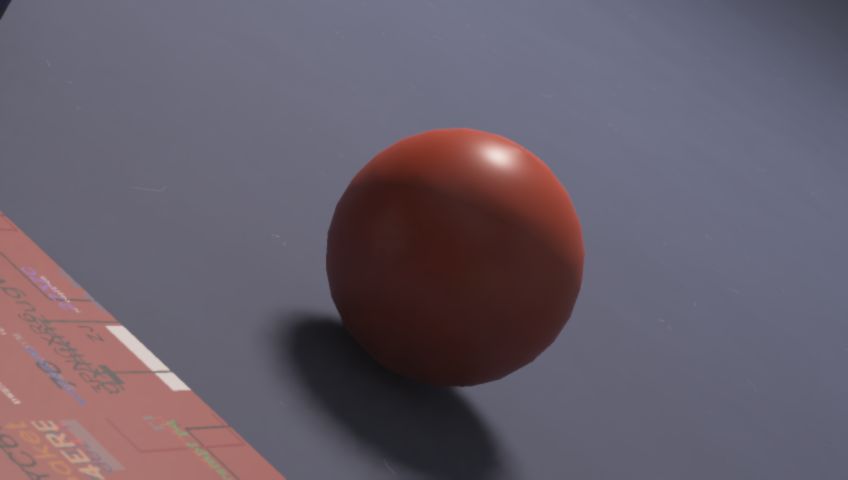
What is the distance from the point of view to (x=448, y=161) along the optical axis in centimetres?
45.2

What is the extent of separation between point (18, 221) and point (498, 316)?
3.95 inches

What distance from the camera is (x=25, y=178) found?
45.4cm

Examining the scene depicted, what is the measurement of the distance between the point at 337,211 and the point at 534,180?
0.143 ft

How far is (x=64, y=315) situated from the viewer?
326 millimetres

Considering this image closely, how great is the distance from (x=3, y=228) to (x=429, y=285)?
124 millimetres

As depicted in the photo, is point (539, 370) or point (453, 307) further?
point (539, 370)

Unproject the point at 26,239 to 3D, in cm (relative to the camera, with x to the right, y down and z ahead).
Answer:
(-6.4, 0.0, 34.4)

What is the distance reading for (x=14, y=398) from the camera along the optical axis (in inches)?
11.49

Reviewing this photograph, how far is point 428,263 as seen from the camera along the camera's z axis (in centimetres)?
44.4

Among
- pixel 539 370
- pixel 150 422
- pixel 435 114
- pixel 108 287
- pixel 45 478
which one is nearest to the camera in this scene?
pixel 45 478

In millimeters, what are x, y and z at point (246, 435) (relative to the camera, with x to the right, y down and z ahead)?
(-33, 36, 400)

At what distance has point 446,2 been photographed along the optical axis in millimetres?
916

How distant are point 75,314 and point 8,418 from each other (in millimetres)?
44

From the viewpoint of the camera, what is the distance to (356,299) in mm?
455

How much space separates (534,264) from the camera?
1.473ft

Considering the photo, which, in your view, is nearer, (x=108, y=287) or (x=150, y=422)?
(x=150, y=422)
